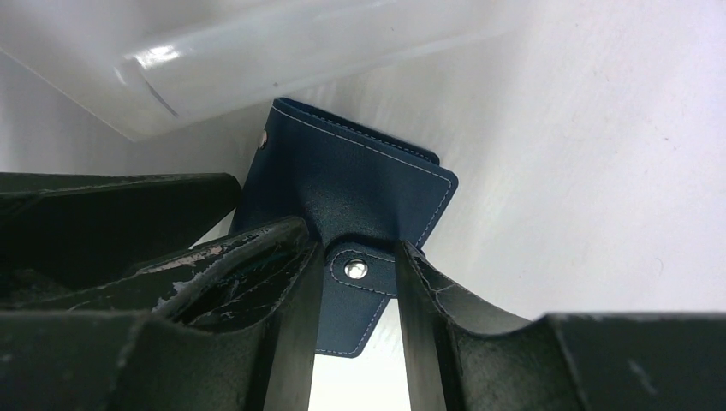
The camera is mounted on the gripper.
Operator: Determine whether the point at (293,68) or the point at (503,253) is closer to the camera.
Robot: Closer: the point at (293,68)
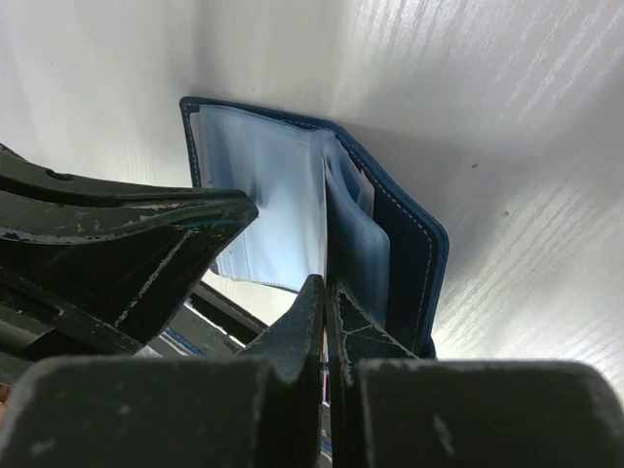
Operator: Determine whether the point at (251,324) or the point at (417,147) is closer to the camera.
Robot: Closer: the point at (417,147)
